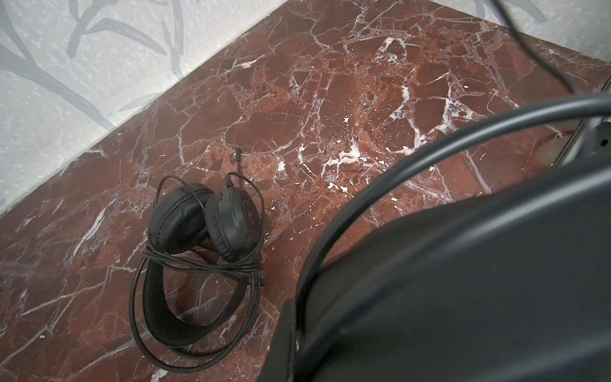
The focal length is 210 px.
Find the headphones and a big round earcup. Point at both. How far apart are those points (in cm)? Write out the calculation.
Headphones: at (196, 215), depth ≈ 29.9 cm
Big round earcup: at (177, 224), depth ≈ 28.2 cm
Offset in the image plane ≈ 1.9 cm
Depth offset = 29.9 − 28.2 = 1.7 cm
Distance = √(offset in the image plane² + depth offset²) = √(1.9² + 1.7²) = 2.5 cm
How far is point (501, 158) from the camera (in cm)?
35.9
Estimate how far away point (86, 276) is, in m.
0.367
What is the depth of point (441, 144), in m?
0.060
